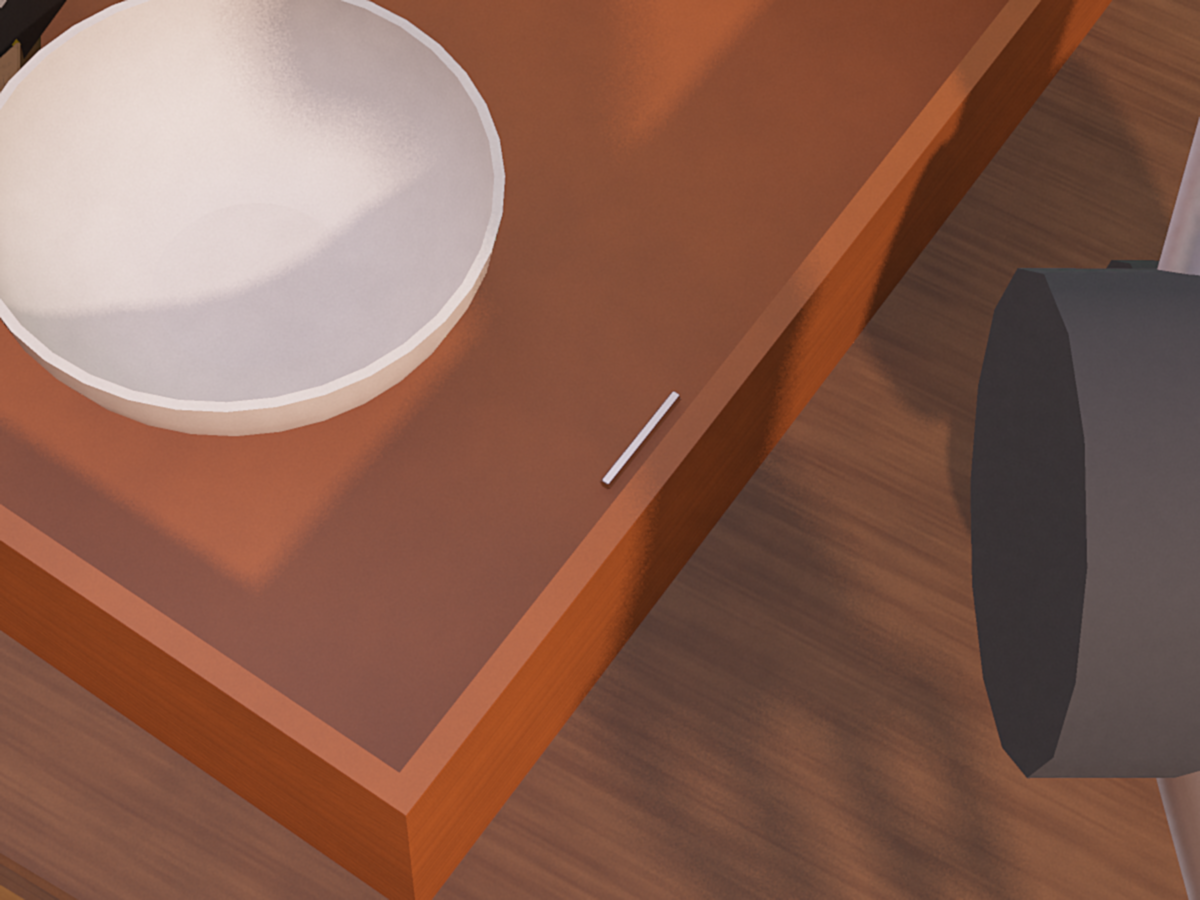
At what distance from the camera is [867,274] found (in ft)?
2.130

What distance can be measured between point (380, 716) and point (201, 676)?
0.277 feet

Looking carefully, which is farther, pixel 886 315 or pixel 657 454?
pixel 886 315

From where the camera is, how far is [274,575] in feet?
2.077

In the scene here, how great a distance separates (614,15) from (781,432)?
169 mm

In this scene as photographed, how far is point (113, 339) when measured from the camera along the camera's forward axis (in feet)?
2.170

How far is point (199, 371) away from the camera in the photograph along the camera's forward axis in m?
0.661

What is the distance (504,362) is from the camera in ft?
2.205

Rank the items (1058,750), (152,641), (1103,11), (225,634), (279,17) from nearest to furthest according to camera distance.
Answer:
(1058,750) < (152,641) < (225,634) < (279,17) < (1103,11)

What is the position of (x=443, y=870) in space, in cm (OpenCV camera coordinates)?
(-4.1, 11.0, 58.4)

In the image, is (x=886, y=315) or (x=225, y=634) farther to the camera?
(x=886, y=315)

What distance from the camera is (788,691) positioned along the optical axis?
0.624 meters

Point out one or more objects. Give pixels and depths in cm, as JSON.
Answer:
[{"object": "bowl", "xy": [242, 208], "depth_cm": 69.3}]

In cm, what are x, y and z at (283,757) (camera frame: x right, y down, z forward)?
(-7.8, 7.6, 54.8)

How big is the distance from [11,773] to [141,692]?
50 millimetres

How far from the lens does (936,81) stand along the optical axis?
0.733m

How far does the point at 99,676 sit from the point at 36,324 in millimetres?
109

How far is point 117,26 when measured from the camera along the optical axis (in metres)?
0.668
